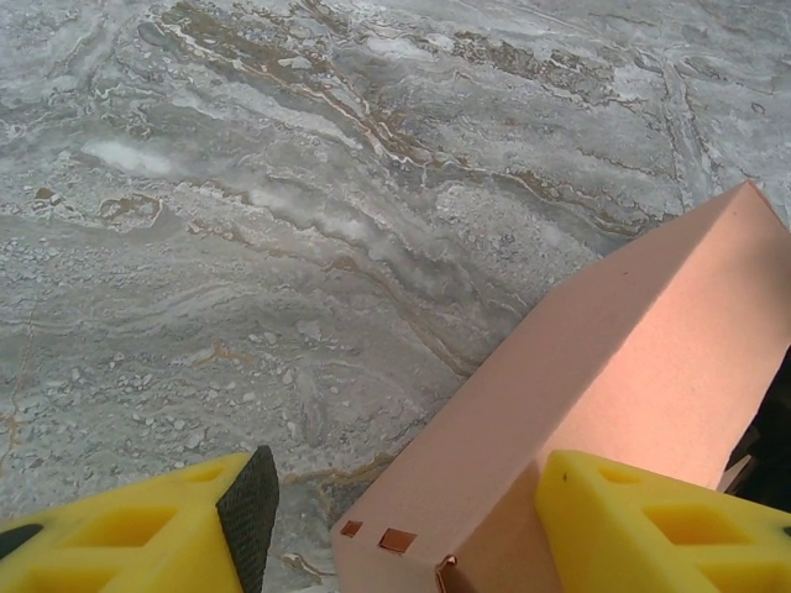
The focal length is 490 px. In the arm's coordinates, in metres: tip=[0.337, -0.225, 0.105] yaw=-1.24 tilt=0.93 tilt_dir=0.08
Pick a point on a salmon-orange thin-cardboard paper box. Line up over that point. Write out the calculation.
Salmon-orange thin-cardboard paper box: at (644, 363)
Spot straight below the gripper: (327, 500)
Gap right in the image ≈ 0.058 m
Gap up in the image ≈ 0.027 m
Image right, in the arm's axes = (cos(yaw), sin(yaw)) = (cos(-1.24), sin(-1.24)) = (0.325, -0.946)
Image up, in the arm's axes = (-sin(yaw), cos(yaw)) = (0.946, 0.325)
Move = gap right × image right + gap up × image up = 0.058 × (0.325, -0.946) + 0.027 × (0.946, 0.325) = (0.044, -0.046) m
New position = tip + move = (0.337, -0.225) + (0.044, -0.046) = (0.381, -0.271) m
Length of the move = √(0.044² + (-0.046)²) = 0.064 m
Lined up already (within 0.02 m)? 0.064 ≥ 0.02, so no
